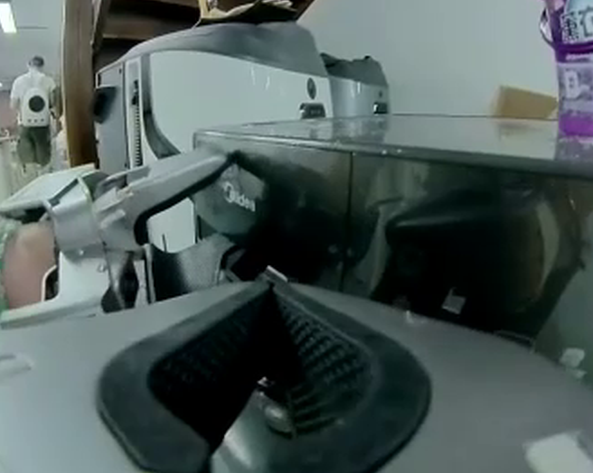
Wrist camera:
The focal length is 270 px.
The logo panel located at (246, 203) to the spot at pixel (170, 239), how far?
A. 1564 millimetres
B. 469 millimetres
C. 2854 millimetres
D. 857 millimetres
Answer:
B
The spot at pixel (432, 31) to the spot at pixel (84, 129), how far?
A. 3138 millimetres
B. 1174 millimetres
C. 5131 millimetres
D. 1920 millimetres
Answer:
D
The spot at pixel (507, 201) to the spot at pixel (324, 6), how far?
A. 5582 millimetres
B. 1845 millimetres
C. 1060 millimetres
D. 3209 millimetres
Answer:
B
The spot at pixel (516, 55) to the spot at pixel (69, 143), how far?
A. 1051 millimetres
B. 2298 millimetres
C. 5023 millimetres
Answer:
B
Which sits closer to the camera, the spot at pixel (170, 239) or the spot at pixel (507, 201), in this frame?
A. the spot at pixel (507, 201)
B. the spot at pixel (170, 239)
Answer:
A
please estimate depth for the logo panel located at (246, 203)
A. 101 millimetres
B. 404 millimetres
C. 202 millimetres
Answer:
C
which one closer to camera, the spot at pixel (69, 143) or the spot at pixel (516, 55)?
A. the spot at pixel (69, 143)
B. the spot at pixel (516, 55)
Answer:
B
